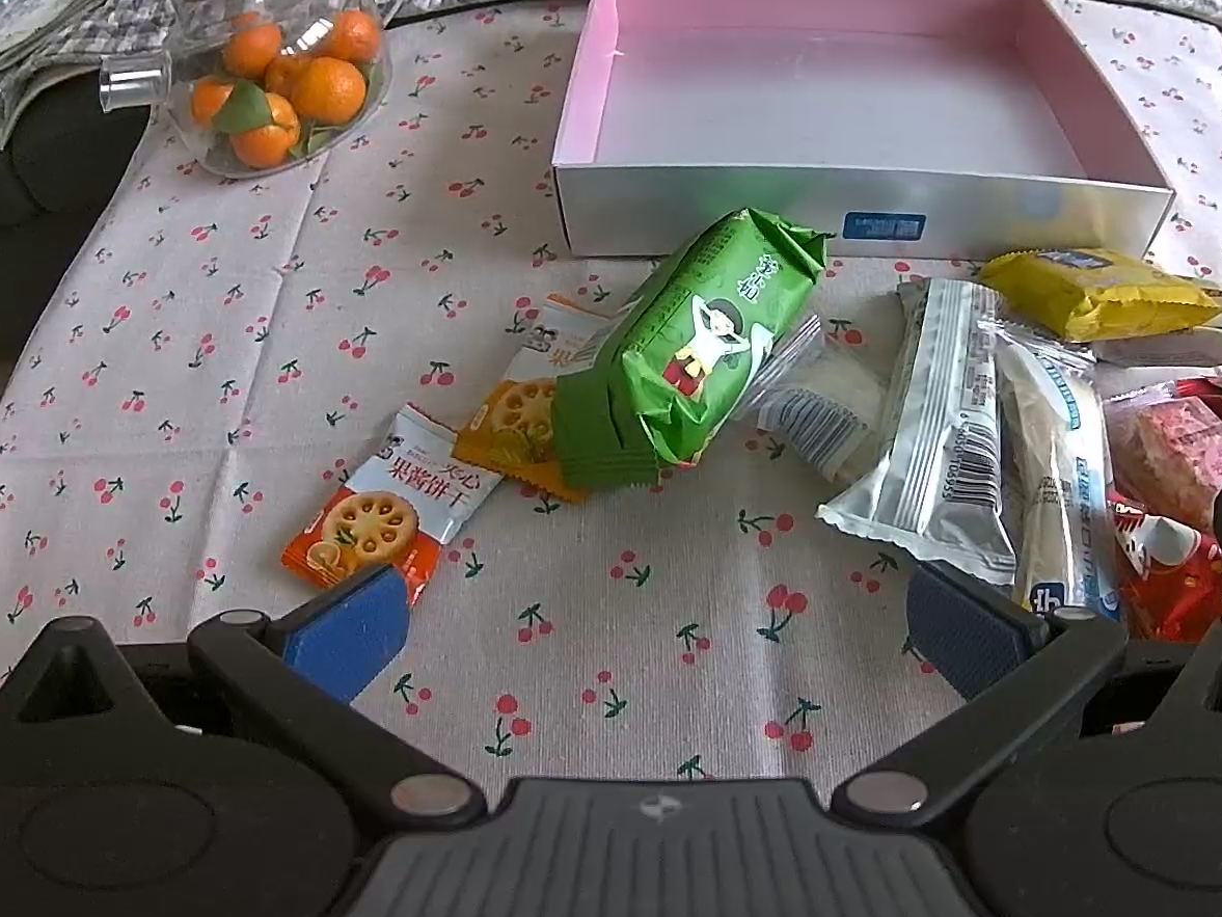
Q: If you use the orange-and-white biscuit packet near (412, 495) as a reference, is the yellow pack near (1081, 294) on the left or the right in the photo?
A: right
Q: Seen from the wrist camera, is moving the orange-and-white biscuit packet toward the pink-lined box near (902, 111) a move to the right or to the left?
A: right
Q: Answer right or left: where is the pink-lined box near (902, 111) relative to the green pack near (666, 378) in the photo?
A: right
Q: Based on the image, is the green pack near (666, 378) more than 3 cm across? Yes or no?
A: yes
